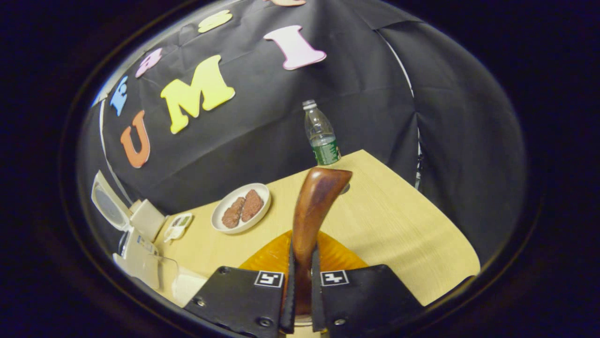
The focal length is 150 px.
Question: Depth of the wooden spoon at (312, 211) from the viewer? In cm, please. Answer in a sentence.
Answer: I'd say 8.6cm.

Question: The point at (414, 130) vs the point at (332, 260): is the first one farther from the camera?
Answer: Yes

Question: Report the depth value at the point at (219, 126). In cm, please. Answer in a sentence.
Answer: It's 51.1cm away.

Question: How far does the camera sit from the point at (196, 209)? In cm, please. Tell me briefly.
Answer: About 52.7cm from the camera.

